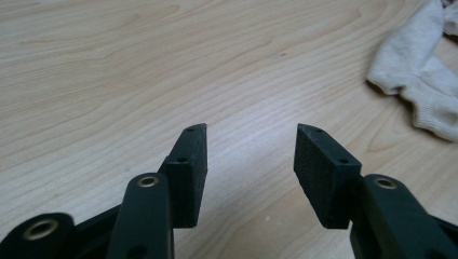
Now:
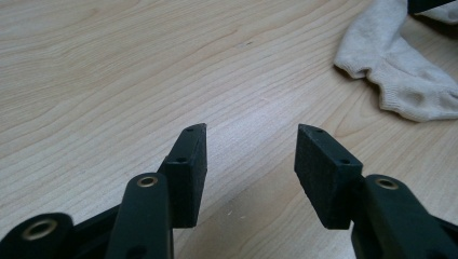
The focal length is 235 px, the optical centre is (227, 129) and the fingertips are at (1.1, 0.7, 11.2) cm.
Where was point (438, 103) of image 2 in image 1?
out of view
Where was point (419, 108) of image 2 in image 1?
[454, 127]
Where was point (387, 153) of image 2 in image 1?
[421, 171]
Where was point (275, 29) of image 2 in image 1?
[308, 42]
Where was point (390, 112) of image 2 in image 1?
[424, 130]
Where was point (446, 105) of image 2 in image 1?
out of view
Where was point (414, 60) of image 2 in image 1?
[448, 80]
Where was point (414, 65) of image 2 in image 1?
[448, 84]
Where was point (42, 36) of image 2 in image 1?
[89, 38]
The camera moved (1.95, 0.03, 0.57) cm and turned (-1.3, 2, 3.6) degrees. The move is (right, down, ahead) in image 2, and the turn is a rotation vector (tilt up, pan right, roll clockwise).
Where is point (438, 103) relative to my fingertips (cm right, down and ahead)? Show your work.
In image 1: out of view, so can't triangulate
Estimated depth ≈ 17.4 cm
Right of the camera ≈ 15.8 cm
Down from the camera ≈ -2.0 cm
Offset = (right, down, depth) − fingertips = (15.8, -2.0, 17.4) − (1.1, 0.7, 11.2) = (14.7, -2.7, 6.2) cm
Between the fingers? no
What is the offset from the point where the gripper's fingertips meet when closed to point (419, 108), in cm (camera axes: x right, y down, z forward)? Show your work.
In image 1: (454, 127)
Lens distortion: small
With the camera's turn undone = (454, 127) rotated by (1.3, -2, -3.6) degrees = (438, 108)
Shift in x = 438 − 419 = 19 px
Pixels from centre = 438 − 227 = 211 px
Depth = (focal length × move right − pixels from centre × move ahead) / shift = (235 × 1.95 − 211 × 0.57) / 19 = (458.25 − 120.27) / 19 = 337.98 / 19 = 17.8 cm
Right of the camera ≈ 14.7 cm
Down from the camera ≈ -1.6 cm
Offset = (right, down, depth) − fingertips = (14.7, -1.6, 17.8) − (1.1, 0.7, 11.2) = (13.6, -2.3, 6.6) cm
Between the fingers? no
